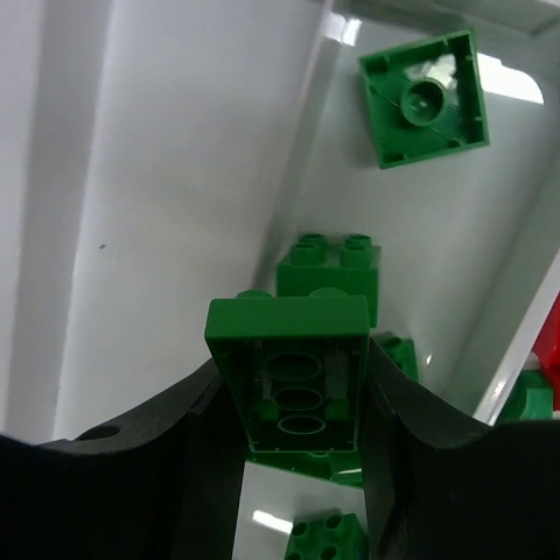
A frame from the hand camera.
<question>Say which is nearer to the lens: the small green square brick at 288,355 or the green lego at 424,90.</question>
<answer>the small green square brick</answer>
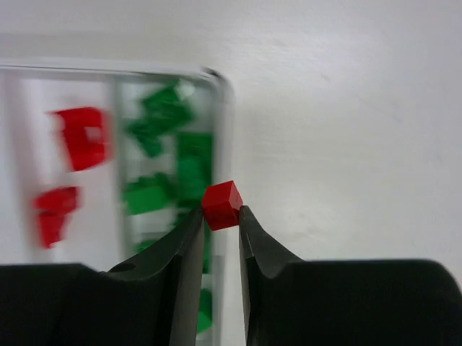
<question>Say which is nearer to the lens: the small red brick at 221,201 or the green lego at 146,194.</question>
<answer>the small red brick</answer>
